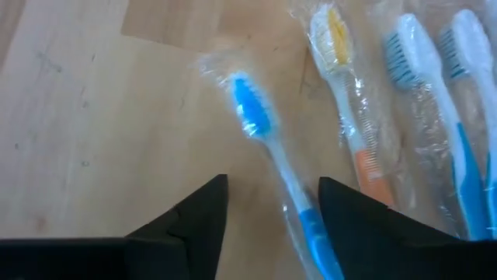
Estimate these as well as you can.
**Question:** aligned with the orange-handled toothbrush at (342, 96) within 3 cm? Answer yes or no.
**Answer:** no

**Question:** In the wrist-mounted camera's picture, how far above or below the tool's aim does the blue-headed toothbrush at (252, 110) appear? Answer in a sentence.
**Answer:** For the arm to point straight at the blue-headed toothbrush at (252, 110), its up/down shift in the gripper's own frame is 3.2 cm up.

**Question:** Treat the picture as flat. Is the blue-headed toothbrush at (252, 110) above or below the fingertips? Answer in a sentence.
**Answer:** The blue-headed toothbrush at (252, 110) appears above the fingertips in the picture.

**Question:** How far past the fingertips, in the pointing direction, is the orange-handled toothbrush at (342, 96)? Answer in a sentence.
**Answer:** Only counting the approach direction, the orange-handled toothbrush at (342, 96) is forward of the fingertip plane by 1.1 cm.

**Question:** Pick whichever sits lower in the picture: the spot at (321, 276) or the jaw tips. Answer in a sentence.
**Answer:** The spot at (321, 276) is lower in the picture.

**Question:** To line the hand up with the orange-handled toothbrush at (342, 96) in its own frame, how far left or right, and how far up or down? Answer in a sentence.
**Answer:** The alignment correction needed for the orange-handled toothbrush at (342, 96) in gripper coordinates is 2.9 cm right and 3.7 cm up.

